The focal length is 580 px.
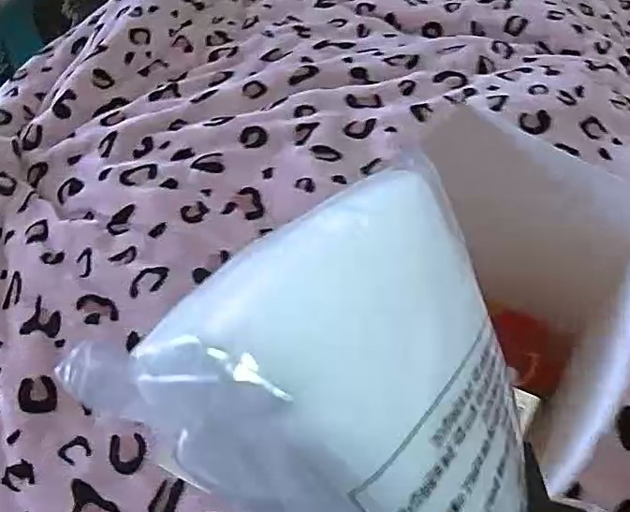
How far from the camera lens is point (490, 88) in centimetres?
57.8

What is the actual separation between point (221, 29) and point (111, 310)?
441 millimetres

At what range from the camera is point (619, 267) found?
0.254 meters

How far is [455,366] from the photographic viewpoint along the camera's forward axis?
8.0 cm

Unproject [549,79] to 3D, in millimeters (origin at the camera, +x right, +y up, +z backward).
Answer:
(243, 197, -566)

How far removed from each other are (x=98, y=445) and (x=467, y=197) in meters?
0.304

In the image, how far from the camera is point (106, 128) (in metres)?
0.574

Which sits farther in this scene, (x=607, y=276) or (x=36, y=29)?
(x=36, y=29)

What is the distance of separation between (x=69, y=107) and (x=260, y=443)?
2.084ft

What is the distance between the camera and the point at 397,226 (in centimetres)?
8.3

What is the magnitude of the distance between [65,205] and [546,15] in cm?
58.8

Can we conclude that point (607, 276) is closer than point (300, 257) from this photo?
No

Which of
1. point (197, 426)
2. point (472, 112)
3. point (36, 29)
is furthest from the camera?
point (36, 29)

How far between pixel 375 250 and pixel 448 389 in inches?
0.87

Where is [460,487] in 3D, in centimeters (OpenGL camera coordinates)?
(1.9, -3.2, -7.4)

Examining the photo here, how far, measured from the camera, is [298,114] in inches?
22.37

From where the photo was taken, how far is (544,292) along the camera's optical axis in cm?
32.3

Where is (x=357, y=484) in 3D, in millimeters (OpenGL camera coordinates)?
(4, -28, -67)

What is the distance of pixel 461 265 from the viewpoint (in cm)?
9.0

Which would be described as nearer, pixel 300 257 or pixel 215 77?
pixel 300 257

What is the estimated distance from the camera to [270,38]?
2.241ft

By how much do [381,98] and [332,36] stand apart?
6.27 inches

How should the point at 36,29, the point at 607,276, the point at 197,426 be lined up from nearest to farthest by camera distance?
1. the point at 197,426
2. the point at 607,276
3. the point at 36,29
